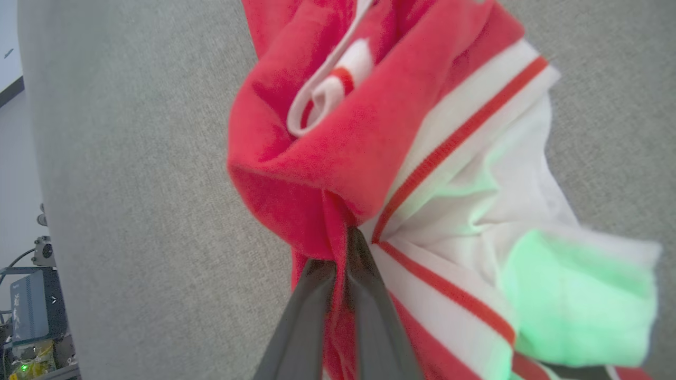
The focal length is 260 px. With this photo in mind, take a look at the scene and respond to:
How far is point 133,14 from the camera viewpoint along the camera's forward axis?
176mm

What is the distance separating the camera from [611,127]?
111mm

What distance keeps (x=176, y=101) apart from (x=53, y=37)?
0.173 metres

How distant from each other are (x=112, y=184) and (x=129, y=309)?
7.5 cm

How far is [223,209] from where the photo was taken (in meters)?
0.132

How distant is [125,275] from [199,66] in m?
0.128

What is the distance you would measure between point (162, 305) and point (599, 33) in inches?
10.30

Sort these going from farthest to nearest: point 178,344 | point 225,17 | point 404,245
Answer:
1. point 225,17
2. point 178,344
3. point 404,245

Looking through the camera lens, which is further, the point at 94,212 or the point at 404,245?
the point at 94,212

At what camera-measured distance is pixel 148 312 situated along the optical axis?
0.446ft

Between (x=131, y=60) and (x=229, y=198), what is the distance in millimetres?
128

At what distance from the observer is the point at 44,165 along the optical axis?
0.600 ft

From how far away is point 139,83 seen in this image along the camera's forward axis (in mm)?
163

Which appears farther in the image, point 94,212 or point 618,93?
point 94,212

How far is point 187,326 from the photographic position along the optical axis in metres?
0.128

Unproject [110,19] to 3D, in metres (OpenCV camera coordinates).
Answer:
(-0.168, -0.127, 0.183)

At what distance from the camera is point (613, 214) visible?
0.103 metres

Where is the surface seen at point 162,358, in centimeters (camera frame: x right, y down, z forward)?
(-8.9, 8.6, 13.0)

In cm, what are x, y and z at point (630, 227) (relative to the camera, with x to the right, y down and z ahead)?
(12.0, 1.5, 10.1)

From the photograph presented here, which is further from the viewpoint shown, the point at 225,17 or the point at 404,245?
the point at 225,17

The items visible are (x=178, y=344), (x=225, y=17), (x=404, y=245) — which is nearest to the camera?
(x=404, y=245)

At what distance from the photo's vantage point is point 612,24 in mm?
123

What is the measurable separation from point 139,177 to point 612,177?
23.7cm
